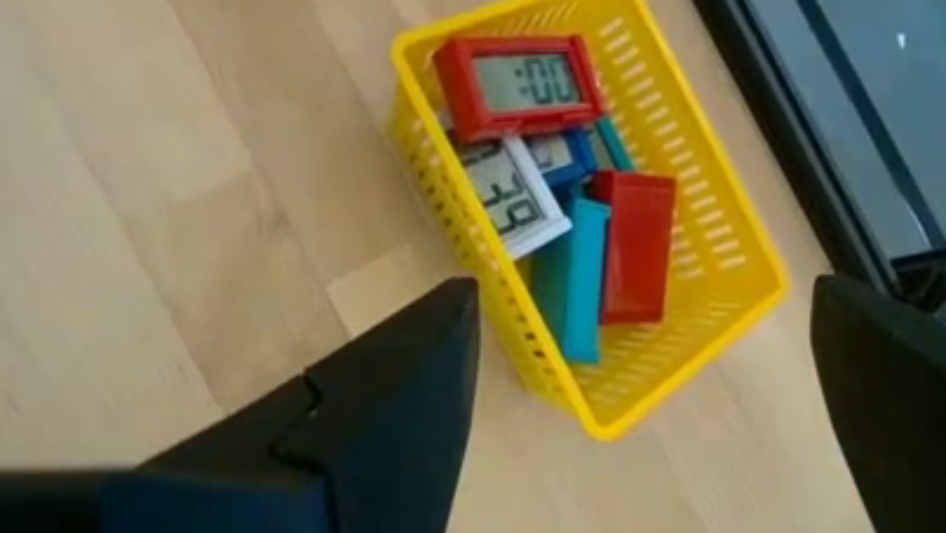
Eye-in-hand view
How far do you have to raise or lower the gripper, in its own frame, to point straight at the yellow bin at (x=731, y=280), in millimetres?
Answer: 99 mm down
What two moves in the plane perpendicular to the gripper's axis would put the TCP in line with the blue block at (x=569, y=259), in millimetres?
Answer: 16 mm left; 75 mm down
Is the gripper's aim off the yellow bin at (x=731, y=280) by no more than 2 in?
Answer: No
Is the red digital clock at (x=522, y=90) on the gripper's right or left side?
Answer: Left
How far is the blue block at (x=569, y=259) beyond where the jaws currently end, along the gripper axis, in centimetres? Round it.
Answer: 17 cm
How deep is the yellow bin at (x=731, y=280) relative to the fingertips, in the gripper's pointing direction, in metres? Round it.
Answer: 0.19 m
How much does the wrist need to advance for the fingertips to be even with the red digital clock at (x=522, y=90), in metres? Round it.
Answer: 0.18 m
